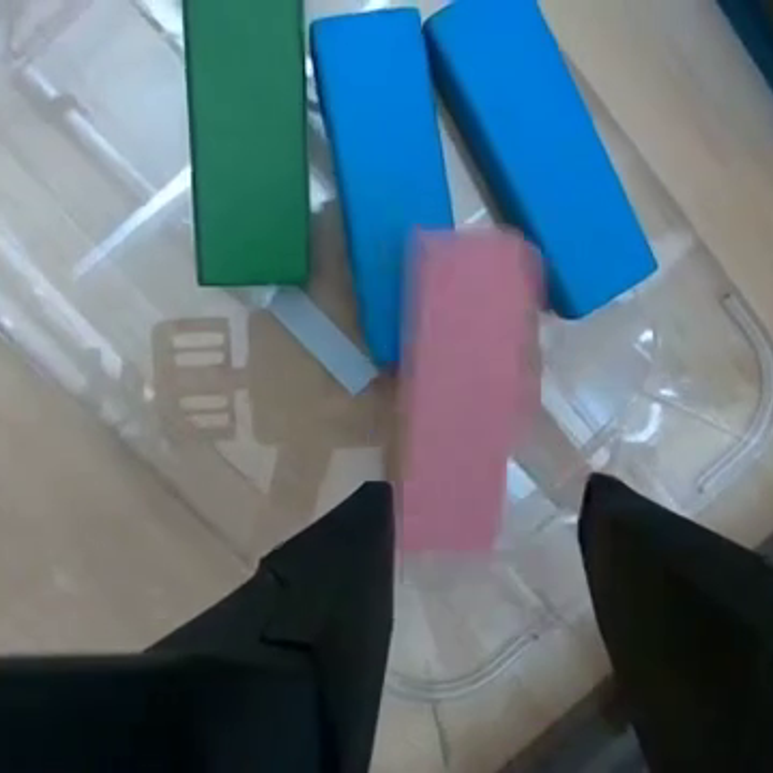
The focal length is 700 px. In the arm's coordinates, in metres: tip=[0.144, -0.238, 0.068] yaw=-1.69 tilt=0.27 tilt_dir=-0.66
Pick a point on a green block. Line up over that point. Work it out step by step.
Green block: at (250, 140)
Going straight down, the gripper lands at: (461, 466)
Error right in the picture ≈ -0.041 m
Error up in the picture ≈ 0.066 m
Picture right, in the arm's axes = (cos(yaw), sin(yaw)) = (cos(-1.69), sin(-1.69)) = (-0.119, -0.993)
Picture up, in the arm's axes = (-sin(yaw), cos(yaw)) = (0.993, -0.119)
Move = error right × picture right + error up × picture up = -0.041 × (-0.119, -0.993) + 0.066 × (0.993, -0.119) = (0.070, 0.033) m
Goal = tip + move = (0.144, -0.238) + (0.070, 0.033) = (0.214, -0.205) m
Length of the move = √(0.070² + 0.033²) = 0.077 m
Lined up already (within 0.02 m)? 0.077 ≥ 0.02, so no
